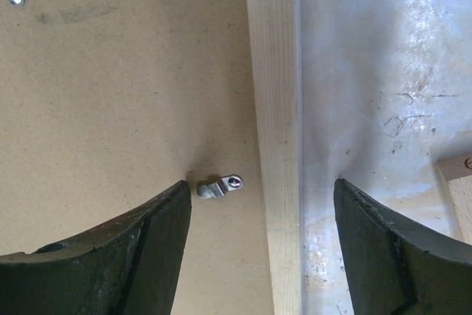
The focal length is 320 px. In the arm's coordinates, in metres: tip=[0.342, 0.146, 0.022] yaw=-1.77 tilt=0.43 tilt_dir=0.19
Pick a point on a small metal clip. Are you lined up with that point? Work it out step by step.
Small metal clip: pixel (228, 183)
Where the gripper would land: (264, 179)
Gap right in the image ~ -0.017 m
Gap up in the image ~ -0.005 m
Image right, in the arm's axes = (cos(yaw), sin(yaw)) = (cos(-1.77), sin(-1.77)) = (-0.198, -0.980)
Image up, in the arm's axes = (-sin(yaw), cos(yaw)) = (0.980, -0.198)
Move = gap right * image right + gap up * image up = -0.017 * (-0.198, -0.980) + (-0.005) * (0.980, -0.198) = (-0.002, 0.018) m
Target = tip + move = (0.342, 0.146) + (-0.002, 0.018) = (0.340, 0.164) m
Length of the move = sqrt((-0.002)**2 + 0.018**2) = 0.018 m
Lined up (within 0.02 m)? 0.018 < 0.02, so yes
